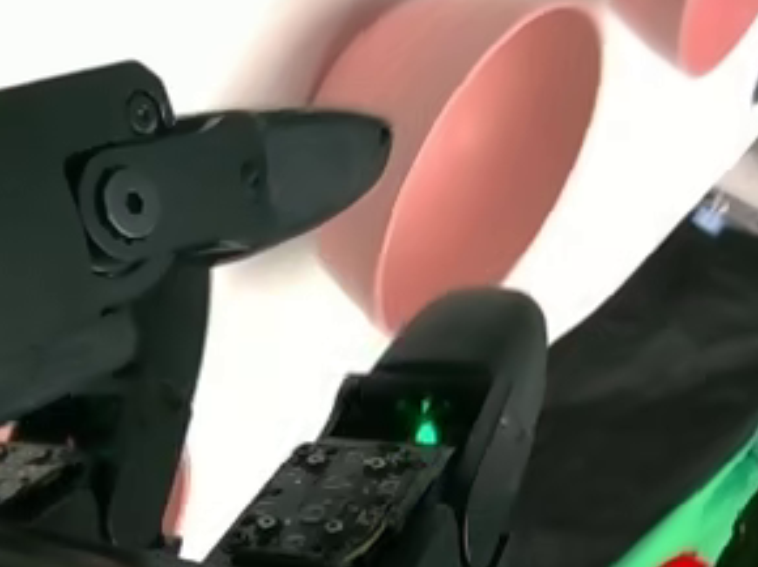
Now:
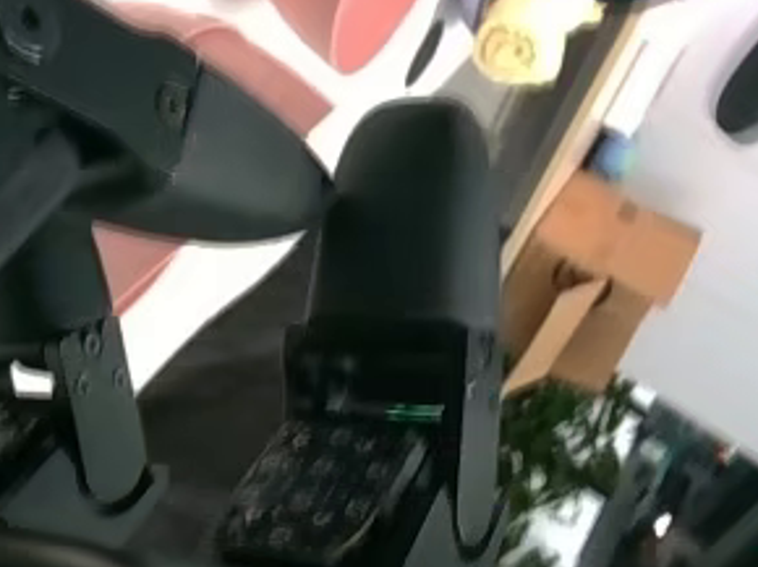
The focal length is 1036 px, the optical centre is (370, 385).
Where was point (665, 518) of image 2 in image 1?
out of view
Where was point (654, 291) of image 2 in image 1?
out of view
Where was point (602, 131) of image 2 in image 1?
out of view
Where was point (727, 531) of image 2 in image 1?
out of view
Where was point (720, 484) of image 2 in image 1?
out of view
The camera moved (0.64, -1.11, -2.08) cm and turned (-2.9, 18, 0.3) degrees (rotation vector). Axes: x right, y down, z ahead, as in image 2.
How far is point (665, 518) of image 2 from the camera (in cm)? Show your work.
Same point in image 1: out of view, so can't triangulate
Estimated depth ~ 511.8 cm
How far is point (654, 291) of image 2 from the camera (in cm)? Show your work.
Same point in image 1: out of view, so can't triangulate
Estimated depth ~ 202.2 cm
